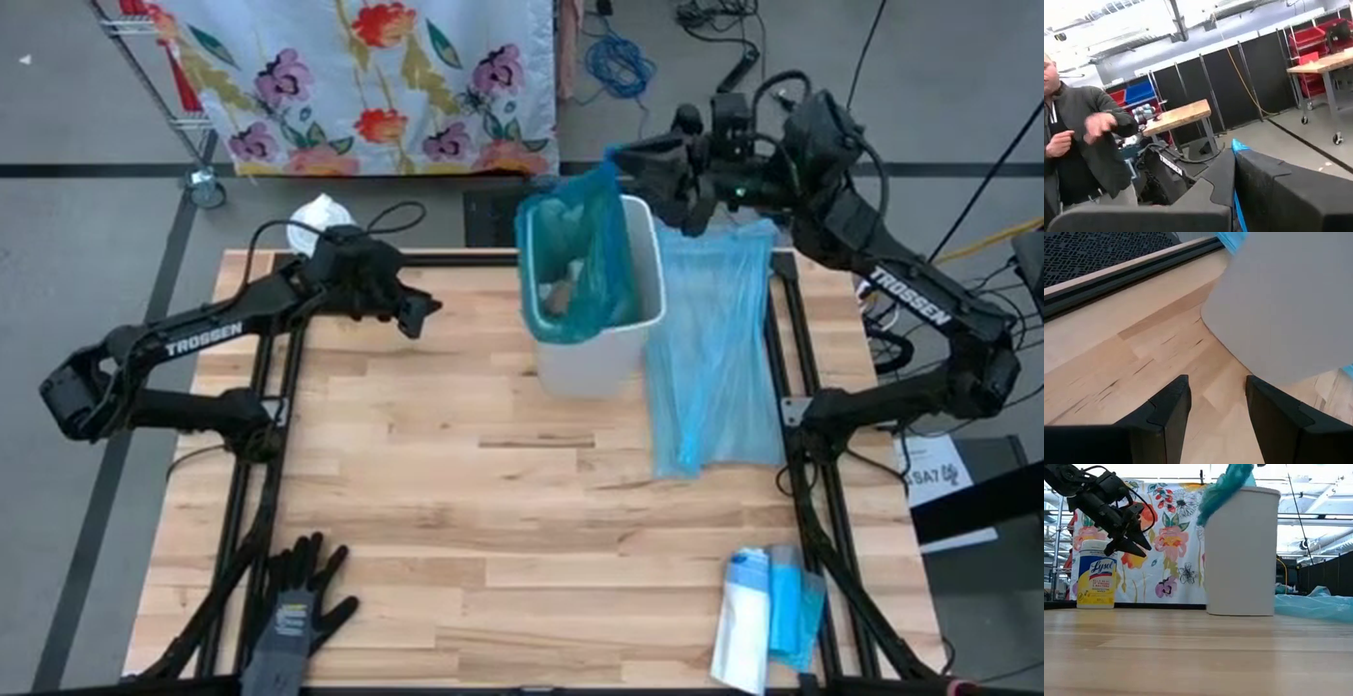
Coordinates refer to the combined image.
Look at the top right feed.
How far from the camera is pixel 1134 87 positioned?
4.158 metres

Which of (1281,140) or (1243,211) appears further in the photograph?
(1281,140)

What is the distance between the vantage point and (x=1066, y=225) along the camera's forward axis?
0.120 ft

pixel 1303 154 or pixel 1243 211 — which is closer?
pixel 1243 211

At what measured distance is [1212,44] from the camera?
15.771 ft

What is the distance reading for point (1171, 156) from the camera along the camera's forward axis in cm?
62.9

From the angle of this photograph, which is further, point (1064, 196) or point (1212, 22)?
point (1212, 22)

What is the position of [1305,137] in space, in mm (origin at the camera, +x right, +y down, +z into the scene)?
(1614, 324, 3409)

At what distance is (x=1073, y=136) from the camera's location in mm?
1094

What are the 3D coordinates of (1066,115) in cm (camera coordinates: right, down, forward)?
(-61.6, -0.4, 111.2)

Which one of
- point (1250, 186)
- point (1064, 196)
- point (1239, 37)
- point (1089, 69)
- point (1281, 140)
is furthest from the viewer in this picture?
point (1089, 69)

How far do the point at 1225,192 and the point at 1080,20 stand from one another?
452.4 centimetres

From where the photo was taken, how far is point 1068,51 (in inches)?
176.29

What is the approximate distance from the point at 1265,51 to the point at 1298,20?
0.948 metres

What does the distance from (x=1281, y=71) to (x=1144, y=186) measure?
3.565 metres

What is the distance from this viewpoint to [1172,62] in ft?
15.877

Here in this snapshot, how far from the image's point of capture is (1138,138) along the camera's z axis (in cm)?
258.4

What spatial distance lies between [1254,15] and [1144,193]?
420.0 centimetres

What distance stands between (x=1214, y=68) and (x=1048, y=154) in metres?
4.020

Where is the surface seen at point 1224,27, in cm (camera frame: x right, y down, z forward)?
(56.1, -189.6, 495.3)

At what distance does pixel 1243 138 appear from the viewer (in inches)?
170.13

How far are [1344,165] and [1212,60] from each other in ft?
10.330

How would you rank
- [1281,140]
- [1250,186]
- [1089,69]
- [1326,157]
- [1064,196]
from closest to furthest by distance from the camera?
[1250,186], [1064,196], [1326,157], [1281,140], [1089,69]
